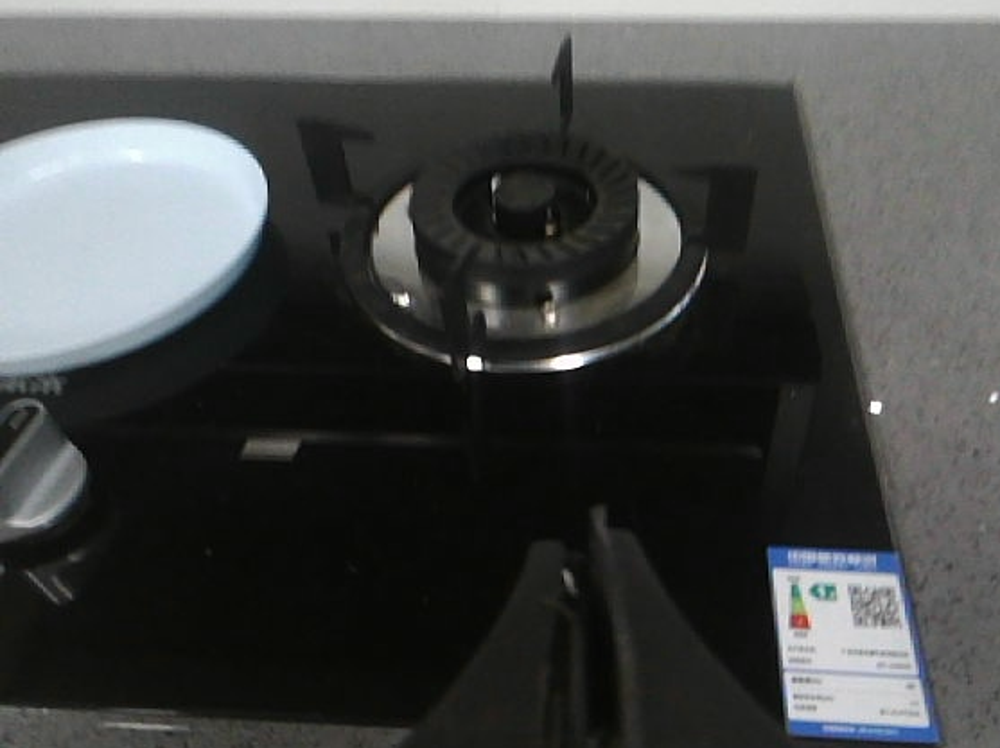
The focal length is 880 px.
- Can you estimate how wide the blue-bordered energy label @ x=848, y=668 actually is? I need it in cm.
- I'd say 4.6 cm.
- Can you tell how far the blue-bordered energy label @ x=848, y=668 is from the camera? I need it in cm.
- About 28.8 cm.
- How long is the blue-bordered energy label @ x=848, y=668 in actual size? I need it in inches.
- About 2.6 in, I think.
